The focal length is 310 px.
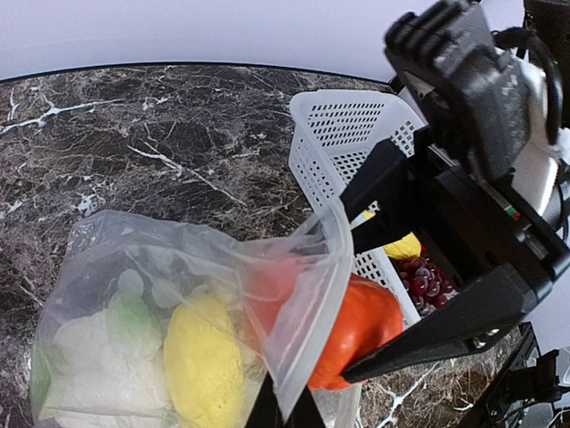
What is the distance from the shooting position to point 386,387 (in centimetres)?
33.3

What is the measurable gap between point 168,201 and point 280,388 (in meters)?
0.301

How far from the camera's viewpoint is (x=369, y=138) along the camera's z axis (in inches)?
20.26

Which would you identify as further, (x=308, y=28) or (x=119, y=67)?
(x=308, y=28)

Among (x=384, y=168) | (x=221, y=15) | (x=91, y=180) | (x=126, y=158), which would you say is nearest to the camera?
(x=384, y=168)

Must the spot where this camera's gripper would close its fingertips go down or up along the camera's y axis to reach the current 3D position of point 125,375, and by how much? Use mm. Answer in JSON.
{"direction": "down", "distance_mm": 73}

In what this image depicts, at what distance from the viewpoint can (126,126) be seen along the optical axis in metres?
0.362

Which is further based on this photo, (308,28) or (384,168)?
(308,28)

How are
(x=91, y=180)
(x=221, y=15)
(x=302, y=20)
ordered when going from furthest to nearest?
(x=302, y=20) → (x=221, y=15) → (x=91, y=180)

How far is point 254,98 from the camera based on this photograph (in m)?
0.481

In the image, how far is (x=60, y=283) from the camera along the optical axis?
0.242 meters

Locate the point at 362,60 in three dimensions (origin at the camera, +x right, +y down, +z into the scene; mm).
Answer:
(202, -369, 646)

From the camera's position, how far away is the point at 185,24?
41.9 cm

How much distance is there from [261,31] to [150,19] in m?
0.204

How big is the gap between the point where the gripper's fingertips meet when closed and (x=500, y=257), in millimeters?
90

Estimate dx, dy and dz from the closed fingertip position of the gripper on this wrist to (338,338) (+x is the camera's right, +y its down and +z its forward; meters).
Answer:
(0.021, -0.006, 0.018)

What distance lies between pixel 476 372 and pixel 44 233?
26.01 inches

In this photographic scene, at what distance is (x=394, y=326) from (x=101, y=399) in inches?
8.75

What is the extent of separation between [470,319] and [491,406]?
51.0cm

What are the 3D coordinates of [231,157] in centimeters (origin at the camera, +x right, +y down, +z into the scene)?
(-6.2, -7.8, 40.4)

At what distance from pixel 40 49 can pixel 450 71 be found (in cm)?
53.6

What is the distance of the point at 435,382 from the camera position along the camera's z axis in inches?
14.26

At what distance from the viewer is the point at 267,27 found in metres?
0.485

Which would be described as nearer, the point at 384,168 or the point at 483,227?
the point at 483,227

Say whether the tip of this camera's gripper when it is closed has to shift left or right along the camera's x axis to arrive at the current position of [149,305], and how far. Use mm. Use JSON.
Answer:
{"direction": "left", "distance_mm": 115}

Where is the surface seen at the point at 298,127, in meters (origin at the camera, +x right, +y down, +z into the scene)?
(0.025, -0.100, 0.342)

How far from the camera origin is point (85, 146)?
324 mm
